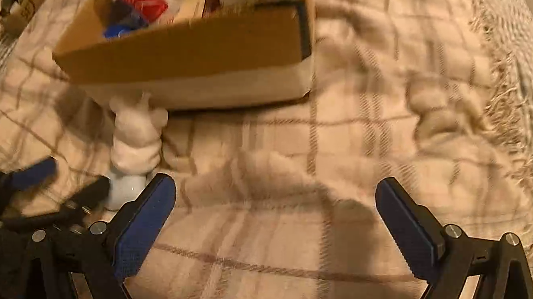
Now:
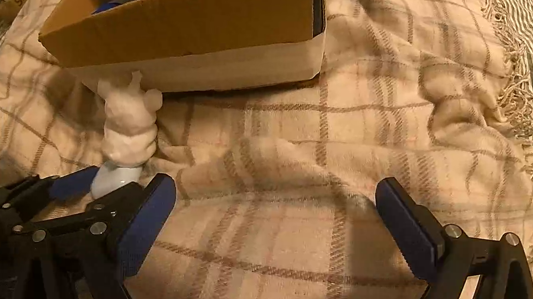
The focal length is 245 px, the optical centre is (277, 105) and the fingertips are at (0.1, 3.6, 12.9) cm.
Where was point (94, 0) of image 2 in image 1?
[103, 22]
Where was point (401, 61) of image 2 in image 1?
[386, 77]
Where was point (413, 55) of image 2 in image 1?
[398, 71]
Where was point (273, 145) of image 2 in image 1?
[267, 157]
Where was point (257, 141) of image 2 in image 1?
[253, 153]
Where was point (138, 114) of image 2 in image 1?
[145, 128]
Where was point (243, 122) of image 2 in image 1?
[241, 136]
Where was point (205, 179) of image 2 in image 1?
[206, 187]
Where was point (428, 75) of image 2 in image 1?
[413, 89]
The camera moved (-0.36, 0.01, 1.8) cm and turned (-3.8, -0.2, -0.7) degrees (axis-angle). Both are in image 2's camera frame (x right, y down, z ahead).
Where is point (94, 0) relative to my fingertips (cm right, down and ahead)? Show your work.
In image 1: (103, 22)
Lens distortion: too large to triangulate
Estimated depth ≈ 17.2 cm
Right of the camera ≈ -17.9 cm
Down from the camera ≈ -10.2 cm
From the fingertips = (right, down, depth) - fingertips = (-17.9, -10.2, 17.2) - (0.1, 3.6, 12.9) = (-18.0, -13.8, 4.3) cm
Would closing now pinch that exact spot? no
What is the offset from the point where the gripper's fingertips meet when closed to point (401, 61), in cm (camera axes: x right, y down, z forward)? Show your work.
In image 1: (386, 77)
Lens distortion: too large to triangulate
Estimated depth ≈ 18.7 cm
Right of the camera ≈ 10.6 cm
Down from the camera ≈ -3.7 cm
From the fingertips = (right, down, depth) - fingertips = (10.6, -3.7, 18.7) - (0.1, 3.6, 12.9) = (10.5, -7.3, 5.8) cm
Would closing now pinch that exact spot? no
